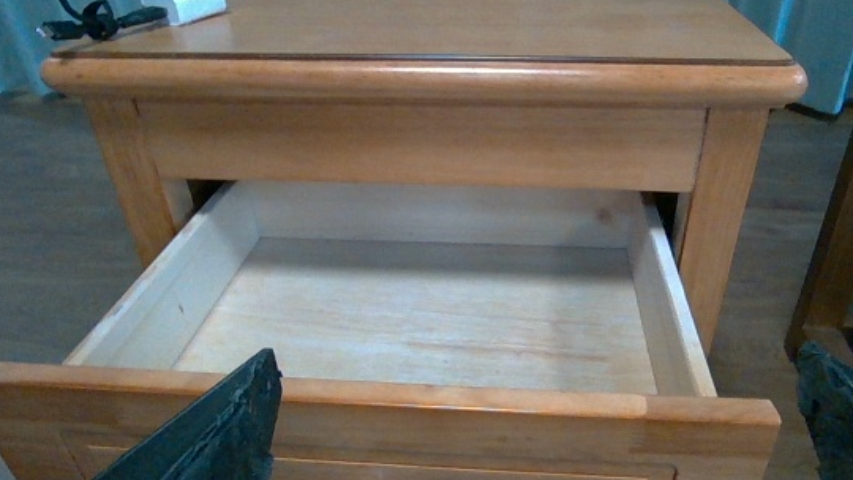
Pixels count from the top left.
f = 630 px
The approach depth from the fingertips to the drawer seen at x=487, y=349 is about 10.4 inches.
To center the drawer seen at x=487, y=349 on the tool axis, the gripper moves 0.1 inches to the left and 9.0 inches down.
